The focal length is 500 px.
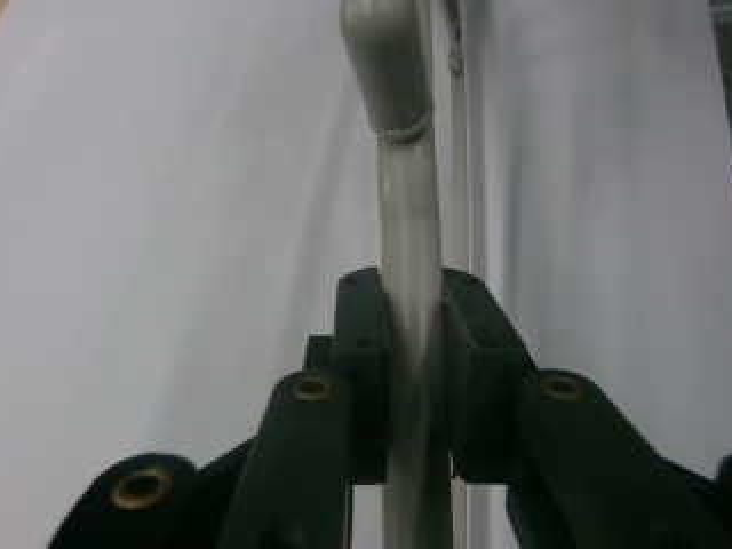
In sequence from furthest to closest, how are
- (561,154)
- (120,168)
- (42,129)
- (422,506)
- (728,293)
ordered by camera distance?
(42,129) > (120,168) > (561,154) > (728,293) > (422,506)

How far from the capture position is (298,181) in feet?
0.838

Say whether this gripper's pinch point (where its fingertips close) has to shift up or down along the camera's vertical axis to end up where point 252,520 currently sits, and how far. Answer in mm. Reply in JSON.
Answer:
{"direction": "down", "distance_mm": 18}

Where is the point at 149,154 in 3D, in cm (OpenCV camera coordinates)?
(-12.8, -7.1, 29.3)

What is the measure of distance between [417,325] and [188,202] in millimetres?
209

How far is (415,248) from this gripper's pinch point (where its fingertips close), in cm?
1.5

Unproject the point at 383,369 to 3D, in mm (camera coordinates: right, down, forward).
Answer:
(3, 15, 80)

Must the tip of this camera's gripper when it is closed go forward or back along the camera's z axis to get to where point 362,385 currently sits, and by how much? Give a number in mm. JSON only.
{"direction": "back", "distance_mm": 34}

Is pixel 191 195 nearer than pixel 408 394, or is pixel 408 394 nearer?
pixel 408 394

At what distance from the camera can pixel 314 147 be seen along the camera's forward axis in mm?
262

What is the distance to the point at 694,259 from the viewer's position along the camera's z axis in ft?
0.626

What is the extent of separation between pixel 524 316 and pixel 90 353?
0.674 ft

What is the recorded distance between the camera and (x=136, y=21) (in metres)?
0.354

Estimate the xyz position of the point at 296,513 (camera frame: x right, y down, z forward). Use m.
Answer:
(-0.007, 0.025, 0.052)

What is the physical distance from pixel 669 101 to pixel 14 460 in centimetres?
34.0

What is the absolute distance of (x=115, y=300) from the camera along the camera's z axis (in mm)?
253

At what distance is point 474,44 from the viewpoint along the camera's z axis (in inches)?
10.36

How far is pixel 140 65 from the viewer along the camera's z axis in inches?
13.04

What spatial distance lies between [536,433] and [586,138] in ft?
0.636

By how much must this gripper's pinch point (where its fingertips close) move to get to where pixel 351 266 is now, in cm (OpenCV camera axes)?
(-1.6, -1.1, 11.4)

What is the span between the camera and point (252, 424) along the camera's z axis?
20.7 cm

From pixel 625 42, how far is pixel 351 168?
14.6 centimetres

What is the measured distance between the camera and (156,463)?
6.3 cm

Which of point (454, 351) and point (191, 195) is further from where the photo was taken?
point (191, 195)

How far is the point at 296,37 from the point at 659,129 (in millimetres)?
208

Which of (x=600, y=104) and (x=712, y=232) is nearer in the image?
(x=712, y=232)

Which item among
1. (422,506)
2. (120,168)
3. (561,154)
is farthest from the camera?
(120,168)
